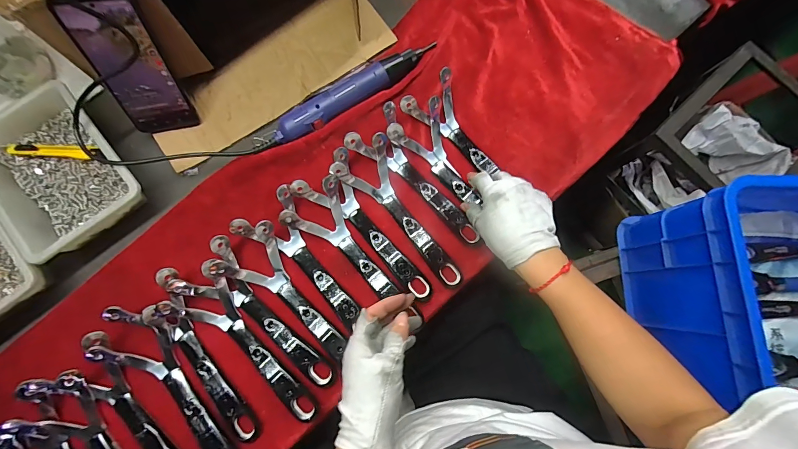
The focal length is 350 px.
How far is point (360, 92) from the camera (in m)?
0.478
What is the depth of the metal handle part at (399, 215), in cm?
46.2
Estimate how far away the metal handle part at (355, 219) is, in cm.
45.4
